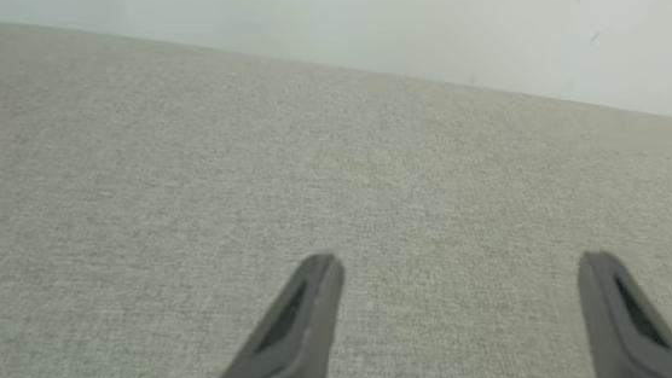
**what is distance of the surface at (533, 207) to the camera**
approx. 27.7 centimetres

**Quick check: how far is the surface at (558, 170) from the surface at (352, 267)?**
approx. 14.2 centimetres

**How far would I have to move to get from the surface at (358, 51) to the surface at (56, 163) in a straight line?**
approx. 39.2 centimetres

